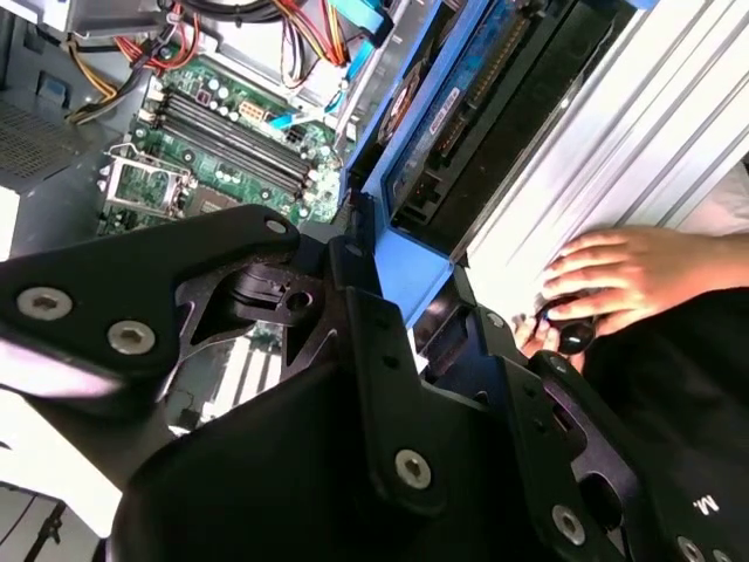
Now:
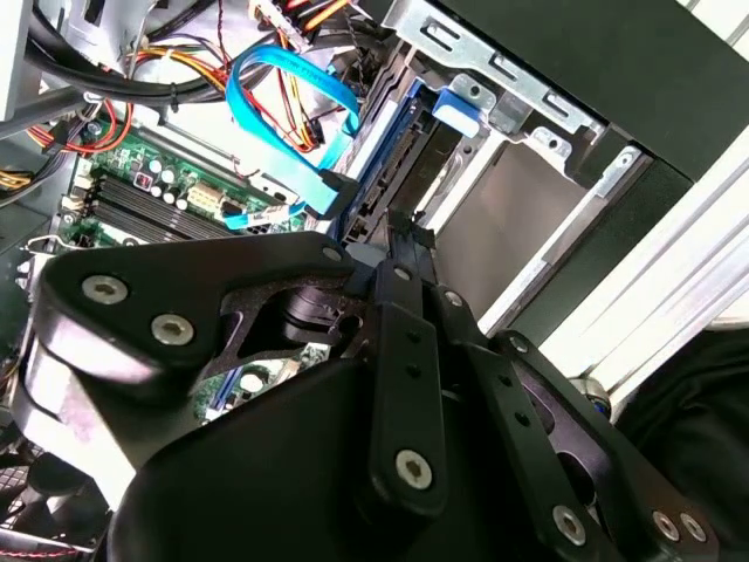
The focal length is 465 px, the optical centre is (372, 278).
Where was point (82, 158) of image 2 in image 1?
[155, 78]
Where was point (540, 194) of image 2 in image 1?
hidden
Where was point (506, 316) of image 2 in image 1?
hidden
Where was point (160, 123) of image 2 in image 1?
[218, 50]
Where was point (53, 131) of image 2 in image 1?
[141, 46]
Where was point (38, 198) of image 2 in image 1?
[113, 118]
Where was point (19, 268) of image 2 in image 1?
[101, 171]
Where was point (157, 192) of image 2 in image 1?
[214, 106]
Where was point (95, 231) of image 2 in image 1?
[160, 144]
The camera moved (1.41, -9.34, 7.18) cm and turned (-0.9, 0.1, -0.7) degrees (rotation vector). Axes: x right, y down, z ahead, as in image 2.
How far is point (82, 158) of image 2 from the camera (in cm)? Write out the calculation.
Match in image 1: (155, 78)
Lens distortion: small
With the camera's turn undone = (155, 78) rotated by (0.9, -0.1, 0.7) degrees = (155, 66)
Disparity in y = 66 - 158 = -92 px
Pixels from centre = 66 - 278 = -212 px
Depth = (focal length × move down - pixels from centre × move ahead) / disparity = (465 × (-9.34) - (-212) × 7.18) / (-92) = (-4343.1 - (-1522.16)) / (-92) = -2820.94 / (-92) = 30.7 cm
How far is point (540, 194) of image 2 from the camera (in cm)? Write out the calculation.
Match in image 1: hidden, so can't triangulate
Estimated depth ≈ 23.0 cm
